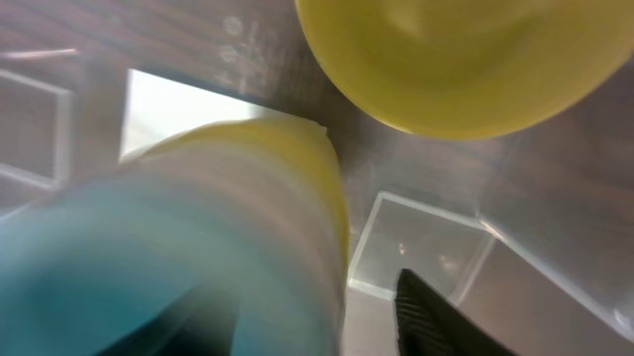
Q: Tell me if the yellow bowl located at (461,69) is further right than the fingers. True or false?
A: True.
Q: For this image, determine the depth of the yellow bowl located at (461,69). Use cm. A rough figure will do. Spell it out.
A: Sixteen centimetres.
Q: In the wrist camera's image, what's the vertical gap between the yellow bowl located at (461,69) and the gripper's pointing direction? Use cm. A rough figure will do. Spell it out.
A: Up by five centimetres.
